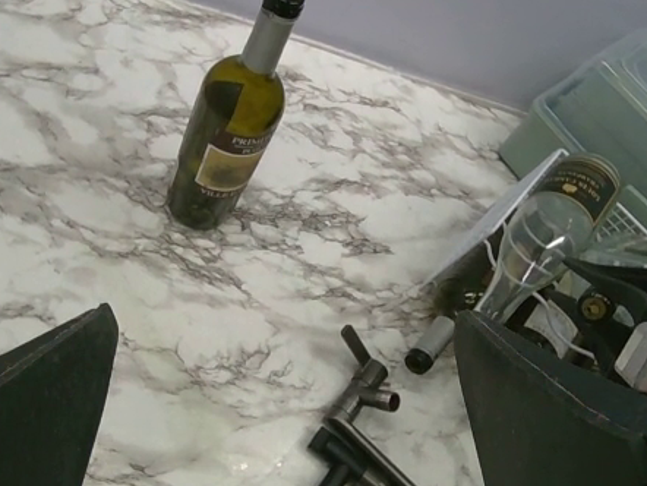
Point (193,472) is how far from the camera? In millimetres, please.
The depth is 505 millimetres.
What is the range offset of point (144,220) behind point (226,164)? In millimetres, please.
The gap is 82 millimetres.
How far are point (283,480) and point (144,220) from each other? In millimetres, please.
I get 299 millimetres.
How far into the scene is point (485,152), counting from the camera? In millimetres, please.
Roughly 892 millimetres.
distance from camera to point (480,207)? In millimetres, please.
828 millimetres or so.
So how far is point (226,164) from point (193,472)? In millimetres, please.
It comes to 278 millimetres.
Give me the range from the camera to point (283,480). In millimetres, please.
Depth: 533 millimetres.
